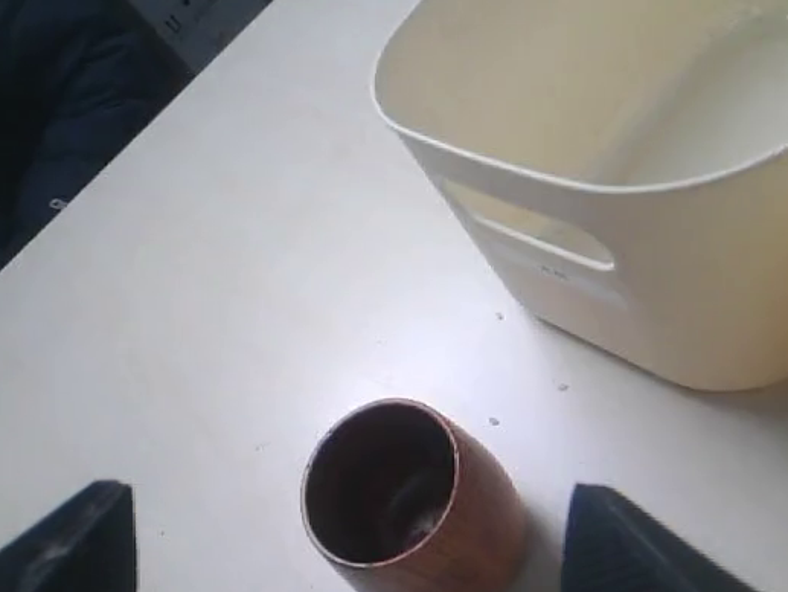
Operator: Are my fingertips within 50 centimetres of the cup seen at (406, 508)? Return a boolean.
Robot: true
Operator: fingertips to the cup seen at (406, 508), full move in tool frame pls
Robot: right: 2.4 centimetres, then down: 11.5 centimetres, then forward: 18.0 centimetres
